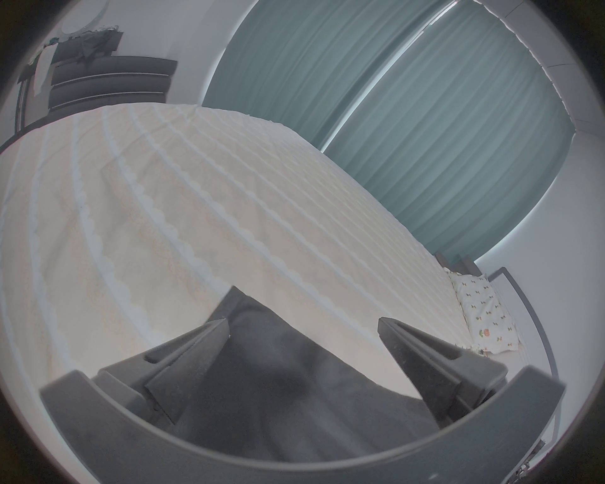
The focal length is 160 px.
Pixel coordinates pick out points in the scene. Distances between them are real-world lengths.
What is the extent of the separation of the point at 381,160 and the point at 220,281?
1.381 metres

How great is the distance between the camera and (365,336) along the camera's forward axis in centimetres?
21.1

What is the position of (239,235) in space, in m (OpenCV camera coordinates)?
(-0.081, -0.008, 0.204)

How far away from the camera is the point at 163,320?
101mm

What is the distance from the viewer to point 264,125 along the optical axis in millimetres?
681

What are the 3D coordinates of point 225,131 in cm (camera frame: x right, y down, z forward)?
(-22.1, -32.0, 39.4)

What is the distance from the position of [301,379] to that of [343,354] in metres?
0.073

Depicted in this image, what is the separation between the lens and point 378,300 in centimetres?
28.6

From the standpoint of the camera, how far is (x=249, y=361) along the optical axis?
0.114 m

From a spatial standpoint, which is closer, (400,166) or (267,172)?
(267,172)

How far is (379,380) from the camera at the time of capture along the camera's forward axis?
169 millimetres

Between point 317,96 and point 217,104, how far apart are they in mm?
1129

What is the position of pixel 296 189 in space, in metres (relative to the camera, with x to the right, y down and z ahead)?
(-0.012, -0.128, 0.386)

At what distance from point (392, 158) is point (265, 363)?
1.427 m

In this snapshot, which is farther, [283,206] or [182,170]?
[283,206]

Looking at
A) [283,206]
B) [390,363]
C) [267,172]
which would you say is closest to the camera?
[390,363]

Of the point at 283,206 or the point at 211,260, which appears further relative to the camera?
the point at 283,206

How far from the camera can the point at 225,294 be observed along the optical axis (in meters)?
0.149

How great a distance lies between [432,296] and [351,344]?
1.735 feet

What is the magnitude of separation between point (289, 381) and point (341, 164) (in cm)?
141.8

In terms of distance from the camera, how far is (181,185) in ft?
0.642

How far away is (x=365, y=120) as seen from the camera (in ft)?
3.348

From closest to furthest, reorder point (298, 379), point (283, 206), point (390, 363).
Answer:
point (298, 379)
point (390, 363)
point (283, 206)
